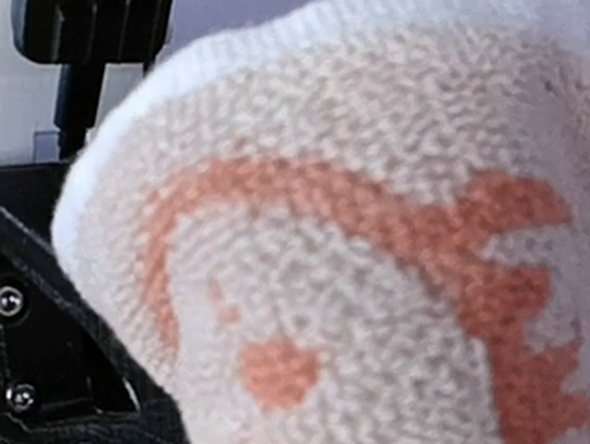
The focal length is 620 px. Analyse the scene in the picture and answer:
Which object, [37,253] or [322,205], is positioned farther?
[37,253]

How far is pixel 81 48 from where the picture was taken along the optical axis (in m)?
0.134

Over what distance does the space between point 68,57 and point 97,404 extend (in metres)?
0.078

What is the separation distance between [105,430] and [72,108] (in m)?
0.080

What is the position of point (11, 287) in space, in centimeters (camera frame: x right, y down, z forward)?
(-5.9, 1.2, 11.9)

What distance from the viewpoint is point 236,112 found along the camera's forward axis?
51mm

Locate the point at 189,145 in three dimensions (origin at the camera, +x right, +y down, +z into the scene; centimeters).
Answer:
(-0.9, -0.7, 5.2)

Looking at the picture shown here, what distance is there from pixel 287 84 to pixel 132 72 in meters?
0.105

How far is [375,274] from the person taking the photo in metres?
0.046

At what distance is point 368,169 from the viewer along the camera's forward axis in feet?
0.154

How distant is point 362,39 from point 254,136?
0.012 meters

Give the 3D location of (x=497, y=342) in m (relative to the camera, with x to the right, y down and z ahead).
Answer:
(0.015, 0.009, 0.044)

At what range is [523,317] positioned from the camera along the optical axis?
0.045 meters

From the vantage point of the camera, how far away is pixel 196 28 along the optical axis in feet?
2.269

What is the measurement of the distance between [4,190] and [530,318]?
105mm

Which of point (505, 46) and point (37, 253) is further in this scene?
point (37, 253)

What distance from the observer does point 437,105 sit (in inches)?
1.85

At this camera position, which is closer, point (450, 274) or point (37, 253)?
point (450, 274)

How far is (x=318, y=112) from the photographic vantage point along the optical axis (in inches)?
1.93

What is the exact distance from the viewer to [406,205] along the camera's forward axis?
0.046 m
